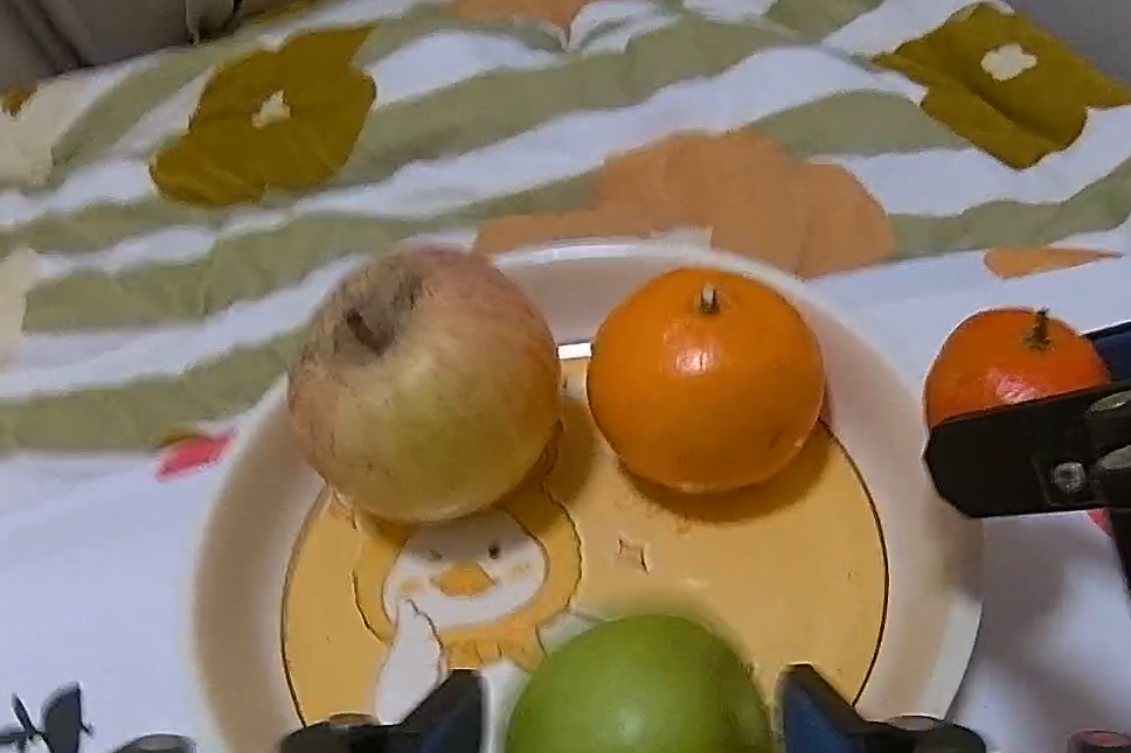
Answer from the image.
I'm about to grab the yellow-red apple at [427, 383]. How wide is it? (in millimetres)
That'd be about 68 mm.
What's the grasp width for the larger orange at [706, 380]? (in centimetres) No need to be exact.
I'd put it at 6 cm.
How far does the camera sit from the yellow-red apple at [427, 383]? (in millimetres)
Approximately 195 mm.
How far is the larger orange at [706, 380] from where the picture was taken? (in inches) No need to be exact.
Somewhere near 8 in.
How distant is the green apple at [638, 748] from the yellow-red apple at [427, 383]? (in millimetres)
About 105 mm.
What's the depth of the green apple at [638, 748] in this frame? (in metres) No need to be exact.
Its depth is about 0.12 m.
